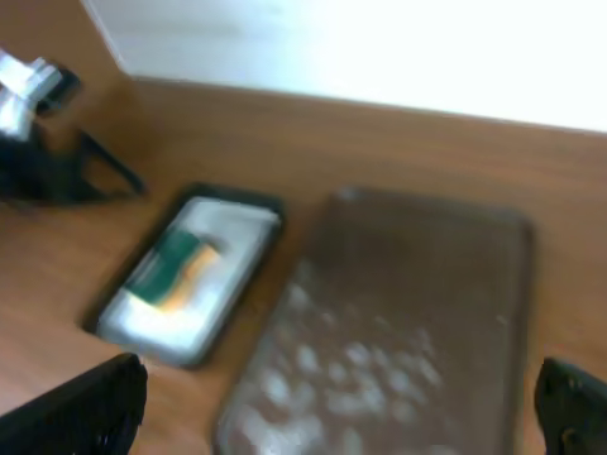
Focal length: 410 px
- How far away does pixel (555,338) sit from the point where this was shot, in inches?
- around 16.8 inches
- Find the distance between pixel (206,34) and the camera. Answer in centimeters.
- around 86.1 centimeters
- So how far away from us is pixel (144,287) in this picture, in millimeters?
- around 547 millimeters
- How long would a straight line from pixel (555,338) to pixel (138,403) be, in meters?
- around 0.464 meters
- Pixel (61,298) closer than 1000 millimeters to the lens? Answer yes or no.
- yes
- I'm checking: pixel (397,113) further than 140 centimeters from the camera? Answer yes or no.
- no
